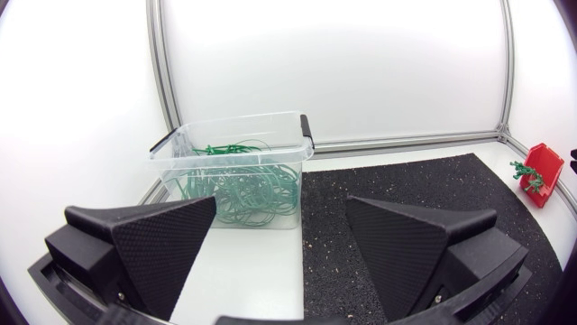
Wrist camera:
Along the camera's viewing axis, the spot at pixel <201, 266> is 29.0cm out.
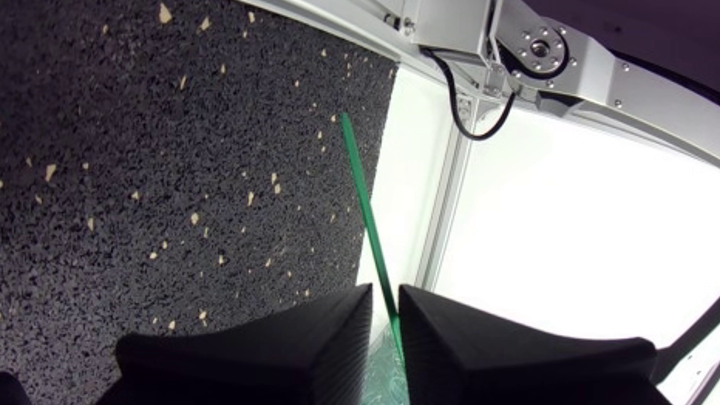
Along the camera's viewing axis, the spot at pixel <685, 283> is 49.0cm out.
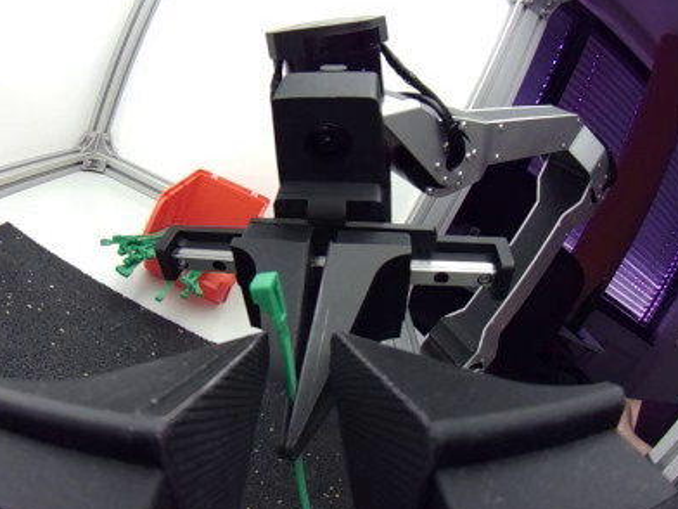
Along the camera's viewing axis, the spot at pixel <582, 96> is 213.1cm out.
